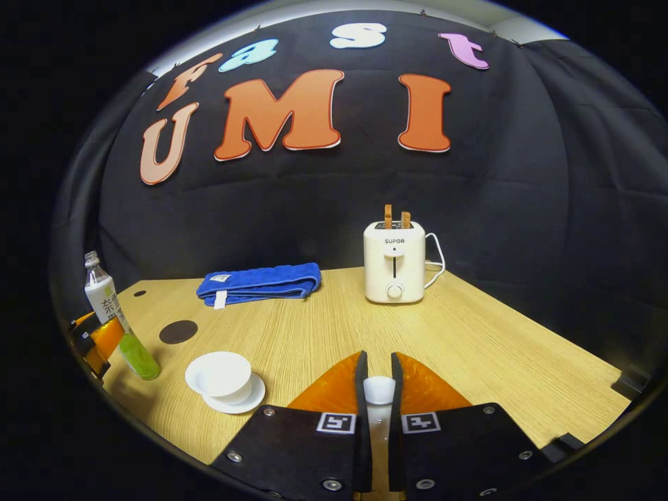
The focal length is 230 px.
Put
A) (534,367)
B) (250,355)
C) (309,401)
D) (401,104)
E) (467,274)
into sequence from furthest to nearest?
(467,274), (401,104), (250,355), (534,367), (309,401)

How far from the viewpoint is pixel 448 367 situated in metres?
0.223

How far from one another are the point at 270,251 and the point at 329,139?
42.6cm

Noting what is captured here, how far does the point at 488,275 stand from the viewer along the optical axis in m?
0.641

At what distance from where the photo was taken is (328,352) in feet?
0.997

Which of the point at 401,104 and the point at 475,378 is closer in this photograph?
the point at 475,378

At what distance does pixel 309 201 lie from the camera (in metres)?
0.647

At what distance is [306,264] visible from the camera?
2.299 feet

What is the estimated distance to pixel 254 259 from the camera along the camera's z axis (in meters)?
0.708

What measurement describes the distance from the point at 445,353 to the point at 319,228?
0.525 m

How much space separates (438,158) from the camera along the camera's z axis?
22.88 inches

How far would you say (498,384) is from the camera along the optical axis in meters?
0.161

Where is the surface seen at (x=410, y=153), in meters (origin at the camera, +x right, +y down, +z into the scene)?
(0.215, -0.334, 0.583)

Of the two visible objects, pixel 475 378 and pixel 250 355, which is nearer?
pixel 475 378

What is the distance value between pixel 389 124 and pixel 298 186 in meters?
0.344

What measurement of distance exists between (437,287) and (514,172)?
515mm

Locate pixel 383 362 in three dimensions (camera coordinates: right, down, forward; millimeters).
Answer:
(60, 173, 262)
